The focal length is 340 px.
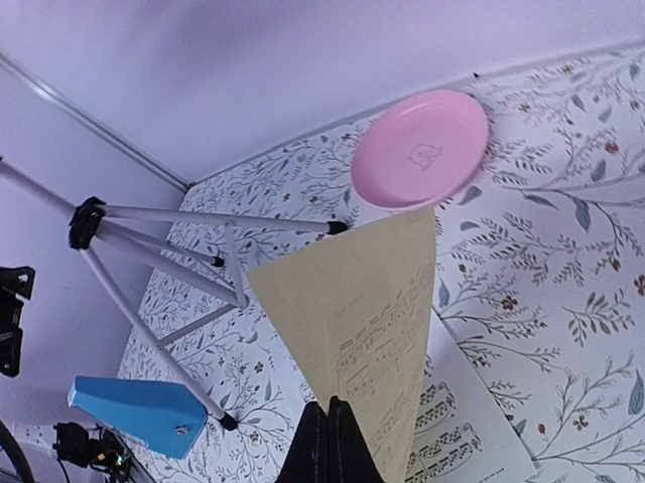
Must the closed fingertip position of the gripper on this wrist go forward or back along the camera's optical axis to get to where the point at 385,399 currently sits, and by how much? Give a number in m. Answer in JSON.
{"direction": "forward", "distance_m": 0.046}

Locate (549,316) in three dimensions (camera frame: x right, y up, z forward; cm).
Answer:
(19.4, -6.7, 24.7)

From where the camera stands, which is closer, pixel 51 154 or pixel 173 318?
pixel 173 318

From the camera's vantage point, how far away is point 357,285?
0.11 m

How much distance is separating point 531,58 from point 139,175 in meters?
1.01

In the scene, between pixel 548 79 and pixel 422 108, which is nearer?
pixel 548 79

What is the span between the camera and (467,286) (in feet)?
1.03

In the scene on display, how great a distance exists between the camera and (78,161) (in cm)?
78.0

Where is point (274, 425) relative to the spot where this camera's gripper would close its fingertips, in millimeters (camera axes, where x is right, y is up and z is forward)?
(-62, -176, 283)

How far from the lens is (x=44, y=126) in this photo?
69.9cm

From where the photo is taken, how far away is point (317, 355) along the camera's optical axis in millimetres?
94

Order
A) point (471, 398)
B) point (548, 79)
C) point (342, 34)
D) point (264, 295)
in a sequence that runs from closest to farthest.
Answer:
point (264, 295)
point (471, 398)
point (548, 79)
point (342, 34)

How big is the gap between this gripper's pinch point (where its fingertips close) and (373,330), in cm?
3.9

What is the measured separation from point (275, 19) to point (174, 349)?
24.40 inches

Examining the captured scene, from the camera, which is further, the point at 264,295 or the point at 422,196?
the point at 422,196

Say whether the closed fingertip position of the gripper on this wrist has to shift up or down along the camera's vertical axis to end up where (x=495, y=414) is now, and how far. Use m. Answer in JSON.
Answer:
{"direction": "down", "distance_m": 0.095}

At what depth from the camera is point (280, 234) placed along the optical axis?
0.55 metres

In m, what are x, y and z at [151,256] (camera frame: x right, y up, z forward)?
(-0.207, -0.020, 0.377)

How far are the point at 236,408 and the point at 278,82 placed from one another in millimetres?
546

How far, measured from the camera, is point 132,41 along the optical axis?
535 mm

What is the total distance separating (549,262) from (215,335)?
49.6 cm

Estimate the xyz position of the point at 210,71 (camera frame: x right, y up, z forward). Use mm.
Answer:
(-220, 324, 586)

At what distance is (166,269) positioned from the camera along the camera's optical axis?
39.4 cm

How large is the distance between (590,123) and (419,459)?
391mm

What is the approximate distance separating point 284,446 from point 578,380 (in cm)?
31.7

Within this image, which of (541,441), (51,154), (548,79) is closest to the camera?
(541,441)

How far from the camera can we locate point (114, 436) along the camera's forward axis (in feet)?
2.02
